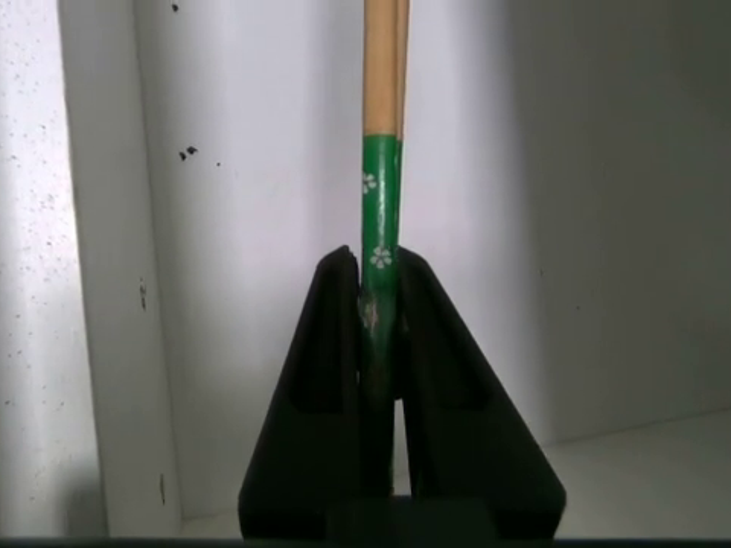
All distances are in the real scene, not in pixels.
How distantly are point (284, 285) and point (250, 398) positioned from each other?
0.165 feet

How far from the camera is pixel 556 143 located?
0.824ft

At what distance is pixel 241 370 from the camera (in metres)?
0.21

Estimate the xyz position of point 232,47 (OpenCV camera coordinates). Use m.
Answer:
(-0.058, -0.098, 0.211)

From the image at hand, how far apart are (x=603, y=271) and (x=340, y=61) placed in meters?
0.17

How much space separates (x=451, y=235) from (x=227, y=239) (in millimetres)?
104

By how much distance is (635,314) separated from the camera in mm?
259

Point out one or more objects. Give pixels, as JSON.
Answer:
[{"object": "chopsticks", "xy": [383, 105]}]

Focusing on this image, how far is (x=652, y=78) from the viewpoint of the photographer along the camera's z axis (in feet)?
0.86

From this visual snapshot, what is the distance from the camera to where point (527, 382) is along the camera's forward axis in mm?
245

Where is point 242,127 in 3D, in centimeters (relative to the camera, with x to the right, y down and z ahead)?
(-5.3, -6.3, 20.9)

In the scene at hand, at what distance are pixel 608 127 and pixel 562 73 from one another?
1.41 inches

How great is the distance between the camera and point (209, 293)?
8.19 inches

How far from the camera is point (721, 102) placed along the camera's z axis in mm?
272

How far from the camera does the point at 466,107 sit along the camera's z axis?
0.24 metres
